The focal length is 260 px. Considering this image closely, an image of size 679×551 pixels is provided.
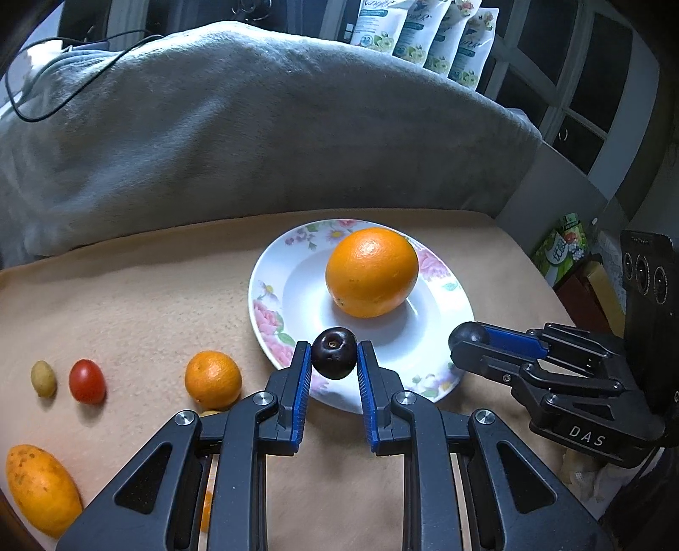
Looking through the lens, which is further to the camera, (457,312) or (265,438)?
(457,312)

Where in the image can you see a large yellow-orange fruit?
[40, 487]

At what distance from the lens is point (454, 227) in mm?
321

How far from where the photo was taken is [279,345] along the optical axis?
0.156m

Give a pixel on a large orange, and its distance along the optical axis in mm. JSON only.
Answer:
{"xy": [372, 271], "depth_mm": 168}

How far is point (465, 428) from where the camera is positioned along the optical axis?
66mm

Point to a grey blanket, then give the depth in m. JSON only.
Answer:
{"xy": [254, 139], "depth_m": 0.176}

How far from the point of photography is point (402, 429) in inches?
2.71

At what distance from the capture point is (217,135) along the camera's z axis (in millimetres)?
161

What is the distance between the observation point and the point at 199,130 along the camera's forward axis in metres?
0.151

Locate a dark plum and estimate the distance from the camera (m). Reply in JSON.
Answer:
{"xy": [335, 353], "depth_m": 0.111}

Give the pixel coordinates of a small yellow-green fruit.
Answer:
(42,378)

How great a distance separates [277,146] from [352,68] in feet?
0.304

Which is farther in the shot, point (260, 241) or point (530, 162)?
point (530, 162)

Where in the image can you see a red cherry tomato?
(87,380)

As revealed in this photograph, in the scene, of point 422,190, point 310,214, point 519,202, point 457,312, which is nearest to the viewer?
point 457,312

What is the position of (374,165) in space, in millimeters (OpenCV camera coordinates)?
(40, -119, 246)

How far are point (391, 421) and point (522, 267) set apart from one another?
1.180 feet

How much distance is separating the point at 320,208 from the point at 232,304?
5.33 inches

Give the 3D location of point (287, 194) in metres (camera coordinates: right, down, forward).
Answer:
(-0.044, -0.082, 0.233)

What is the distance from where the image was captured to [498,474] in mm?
42

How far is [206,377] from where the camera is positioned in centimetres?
12.8

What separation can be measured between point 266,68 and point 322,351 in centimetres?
19.3
